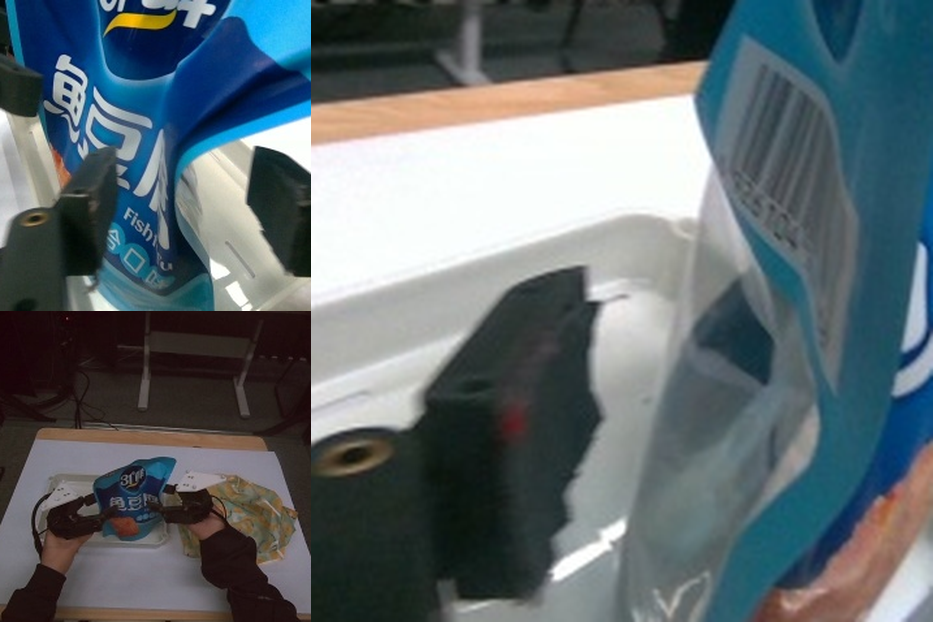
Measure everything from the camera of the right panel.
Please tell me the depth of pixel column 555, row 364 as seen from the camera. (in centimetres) ~8.3 centimetres
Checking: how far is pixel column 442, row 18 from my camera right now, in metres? ~2.159 metres
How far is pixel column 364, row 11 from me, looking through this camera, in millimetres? ~2077 millimetres
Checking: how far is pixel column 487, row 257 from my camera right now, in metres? ~0.277 metres
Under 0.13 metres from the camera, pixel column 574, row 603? No
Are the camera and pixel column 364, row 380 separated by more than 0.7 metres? No
